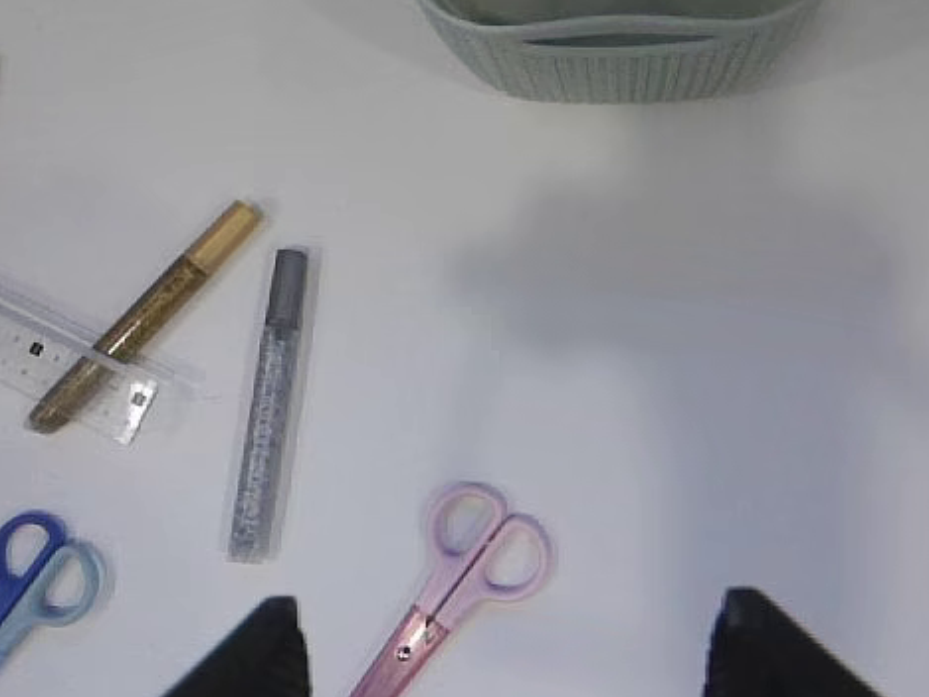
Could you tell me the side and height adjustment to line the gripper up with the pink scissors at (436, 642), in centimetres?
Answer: 2.2 centimeters to the left; 16.9 centimeters down
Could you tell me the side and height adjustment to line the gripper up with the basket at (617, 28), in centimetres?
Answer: 4.2 centimeters to the right; 5.7 centimeters up
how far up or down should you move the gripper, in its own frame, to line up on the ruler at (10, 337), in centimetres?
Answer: 6.6 centimeters down
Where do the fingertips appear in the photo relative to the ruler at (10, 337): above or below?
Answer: below
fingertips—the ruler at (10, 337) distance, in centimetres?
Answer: around 36.1 centimeters
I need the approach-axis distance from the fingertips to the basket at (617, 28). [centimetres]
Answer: around 24.0 centimeters
